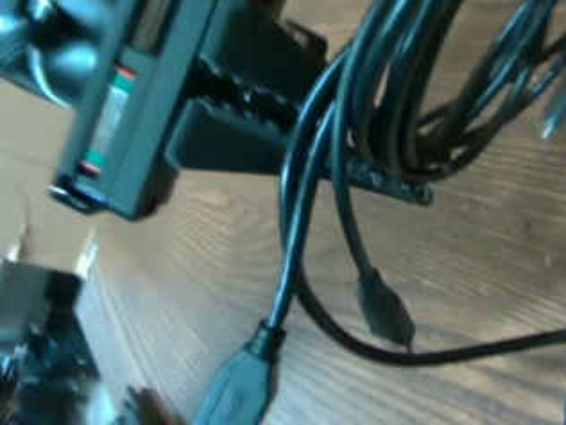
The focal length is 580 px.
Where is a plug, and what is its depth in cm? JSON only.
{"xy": [242, 390], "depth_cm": 15.6}
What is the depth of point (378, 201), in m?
0.345
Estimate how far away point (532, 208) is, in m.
0.251
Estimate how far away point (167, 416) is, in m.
0.513
